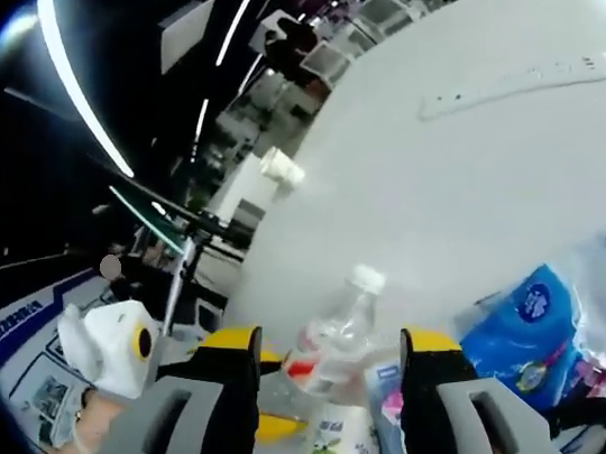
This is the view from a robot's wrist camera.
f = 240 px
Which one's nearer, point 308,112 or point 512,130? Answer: point 512,130
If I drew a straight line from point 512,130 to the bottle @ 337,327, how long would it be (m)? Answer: 0.239
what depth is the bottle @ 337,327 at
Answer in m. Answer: 0.164
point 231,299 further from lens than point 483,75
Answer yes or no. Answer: yes
